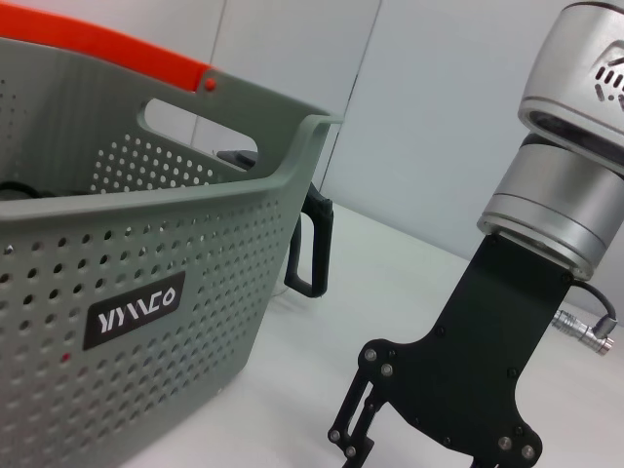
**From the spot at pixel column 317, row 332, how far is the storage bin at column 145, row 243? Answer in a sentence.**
The storage bin at column 145, row 243 lies at a distance from the spot at pixel column 317, row 332 of about 0.308 m.

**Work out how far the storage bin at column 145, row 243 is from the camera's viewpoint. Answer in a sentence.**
The camera's distance to the storage bin at column 145, row 243 comes out to 0.243 m.

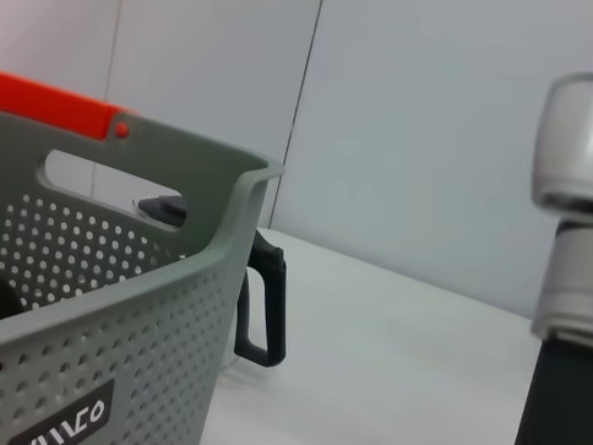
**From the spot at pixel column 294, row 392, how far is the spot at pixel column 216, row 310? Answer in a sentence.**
The spot at pixel column 216, row 310 lies at a distance from the spot at pixel column 294, row 392 of about 0.211 m.

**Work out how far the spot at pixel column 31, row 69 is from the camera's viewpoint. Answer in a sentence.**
The camera's distance to the spot at pixel column 31, row 69 comes out to 0.571 m.

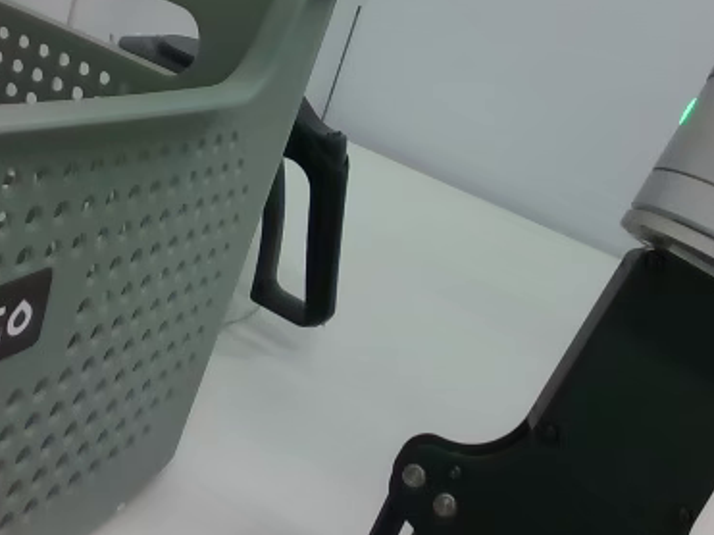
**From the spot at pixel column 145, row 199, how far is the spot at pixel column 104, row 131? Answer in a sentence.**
The spot at pixel column 104, row 131 lies at a distance from the spot at pixel column 145, row 199 of about 0.039 m.

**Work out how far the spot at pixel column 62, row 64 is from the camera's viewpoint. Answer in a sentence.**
The camera's distance to the spot at pixel column 62, row 64 comes out to 0.454 m.

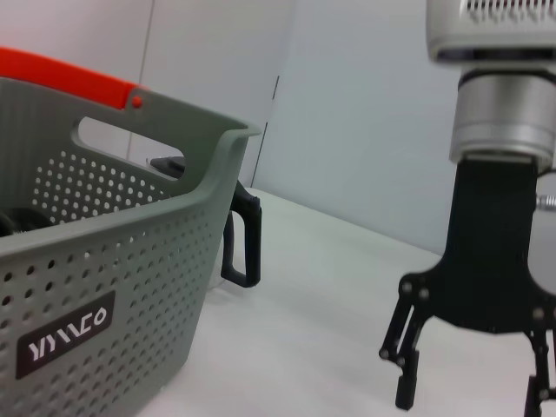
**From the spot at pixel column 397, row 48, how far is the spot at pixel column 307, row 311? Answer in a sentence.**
The spot at pixel column 307, row 311 lies at a distance from the spot at pixel column 397, row 48 of about 0.525 m.

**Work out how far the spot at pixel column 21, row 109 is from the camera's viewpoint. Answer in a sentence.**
The camera's distance to the spot at pixel column 21, row 109 comes out to 0.453 m.

